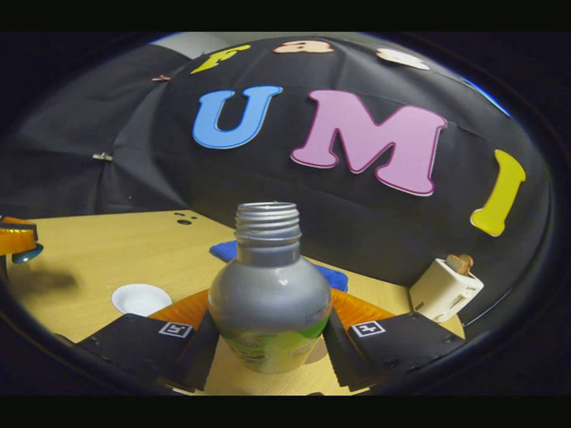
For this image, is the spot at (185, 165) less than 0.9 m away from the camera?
Yes
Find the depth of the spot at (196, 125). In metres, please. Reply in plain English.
Around 0.48 m.
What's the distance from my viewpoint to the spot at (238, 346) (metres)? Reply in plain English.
About 0.08 m.
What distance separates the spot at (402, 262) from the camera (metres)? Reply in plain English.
0.42 m, roughly.
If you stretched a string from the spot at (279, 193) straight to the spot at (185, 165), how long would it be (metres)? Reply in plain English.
The distance is about 0.38 m.
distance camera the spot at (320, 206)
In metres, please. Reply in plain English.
Approximately 0.46 m.
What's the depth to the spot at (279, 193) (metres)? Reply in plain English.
Maybe 0.49 m.
